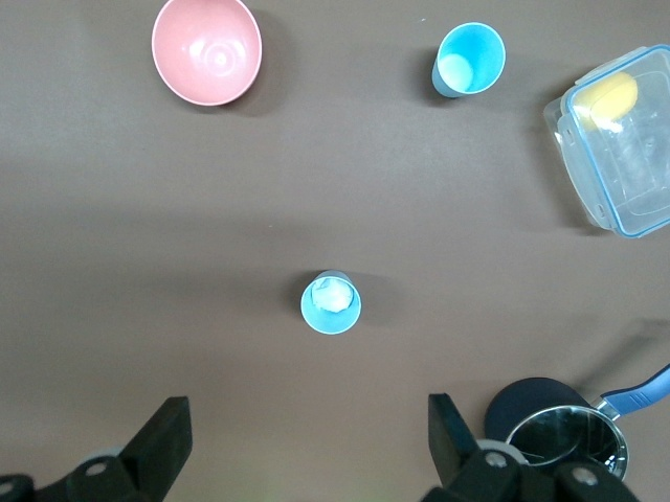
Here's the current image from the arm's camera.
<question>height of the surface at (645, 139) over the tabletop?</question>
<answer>52 millimetres.</answer>
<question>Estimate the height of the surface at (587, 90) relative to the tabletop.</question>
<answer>65 millimetres.</answer>
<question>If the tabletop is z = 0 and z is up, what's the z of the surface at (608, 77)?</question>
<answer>64 millimetres.</answer>
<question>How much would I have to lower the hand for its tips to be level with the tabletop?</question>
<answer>417 millimetres.</answer>
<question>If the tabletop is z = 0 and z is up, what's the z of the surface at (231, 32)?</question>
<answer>20 millimetres.</answer>
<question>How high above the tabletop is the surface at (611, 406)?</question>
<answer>66 millimetres.</answer>
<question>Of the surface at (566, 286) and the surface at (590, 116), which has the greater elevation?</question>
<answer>The surface at (590, 116).</answer>
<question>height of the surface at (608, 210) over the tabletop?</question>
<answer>63 millimetres.</answer>
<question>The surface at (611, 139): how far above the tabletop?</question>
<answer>56 millimetres.</answer>
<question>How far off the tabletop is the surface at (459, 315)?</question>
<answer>0 millimetres.</answer>
